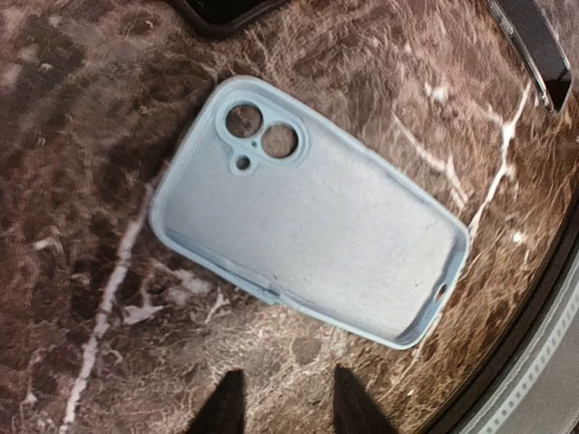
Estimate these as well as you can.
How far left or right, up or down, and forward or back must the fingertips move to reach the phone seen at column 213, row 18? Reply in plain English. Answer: The TCP reaches the phone seen at column 213, row 18 after a tool-frame translation of 3.1 cm to the left, 11.9 cm up and 7.1 cm forward.
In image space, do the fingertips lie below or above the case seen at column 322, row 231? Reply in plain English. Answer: The fingertips appear below the case seen at column 322, row 231 in the photo.
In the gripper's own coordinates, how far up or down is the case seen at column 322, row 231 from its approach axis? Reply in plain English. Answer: The vertical component of the case seen at column 322, row 231's offset from the gripper axis, in the wrist image, is 2.6 cm up.
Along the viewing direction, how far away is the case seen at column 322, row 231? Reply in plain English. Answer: Along the camera's viewing axis, the case seen at column 322, row 231 is 13.8 cm out.
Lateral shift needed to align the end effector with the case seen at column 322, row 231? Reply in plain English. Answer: The arm's lateral step to align the jaws with the case seen at column 322, row 231 is 1.5 cm to the right.
